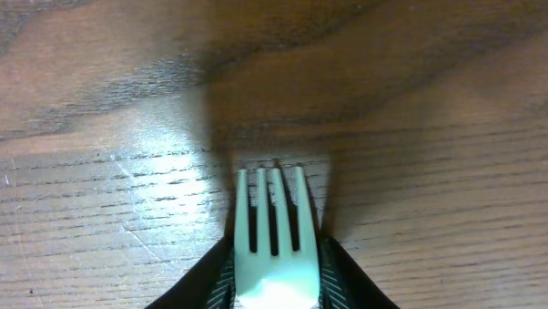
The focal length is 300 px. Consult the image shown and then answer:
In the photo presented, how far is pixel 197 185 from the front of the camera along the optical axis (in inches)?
3.36

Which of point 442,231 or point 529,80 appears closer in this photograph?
point 529,80

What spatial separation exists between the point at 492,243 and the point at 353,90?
71 millimetres

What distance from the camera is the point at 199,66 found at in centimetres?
7.0

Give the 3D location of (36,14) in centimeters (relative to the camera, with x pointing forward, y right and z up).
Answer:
(6.5, -5.2, 3.1)

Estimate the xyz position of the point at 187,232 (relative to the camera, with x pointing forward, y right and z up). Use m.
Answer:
(0.094, -0.027, -0.025)

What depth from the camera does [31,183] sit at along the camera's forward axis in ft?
0.283

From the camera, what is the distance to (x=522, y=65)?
0.068 metres

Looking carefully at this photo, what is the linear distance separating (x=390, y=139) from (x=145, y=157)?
0.066 m

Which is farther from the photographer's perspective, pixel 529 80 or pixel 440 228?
pixel 440 228

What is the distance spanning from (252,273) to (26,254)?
78mm

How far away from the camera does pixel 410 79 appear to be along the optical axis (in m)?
0.070

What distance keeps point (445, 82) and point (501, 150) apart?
2.7 cm

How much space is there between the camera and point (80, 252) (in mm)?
99

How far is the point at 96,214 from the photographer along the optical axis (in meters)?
0.091

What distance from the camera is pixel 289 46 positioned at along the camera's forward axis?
0.220ft

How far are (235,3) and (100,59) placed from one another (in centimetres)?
3.5

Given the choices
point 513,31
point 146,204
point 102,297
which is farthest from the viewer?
point 102,297

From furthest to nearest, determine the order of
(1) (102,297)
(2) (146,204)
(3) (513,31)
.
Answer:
1. (1) (102,297)
2. (2) (146,204)
3. (3) (513,31)

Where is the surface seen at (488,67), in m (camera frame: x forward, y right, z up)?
(0.068, 0.051, 0.020)

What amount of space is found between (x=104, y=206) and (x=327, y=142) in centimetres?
6.9

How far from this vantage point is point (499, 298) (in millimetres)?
106

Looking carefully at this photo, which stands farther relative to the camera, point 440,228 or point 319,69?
point 440,228
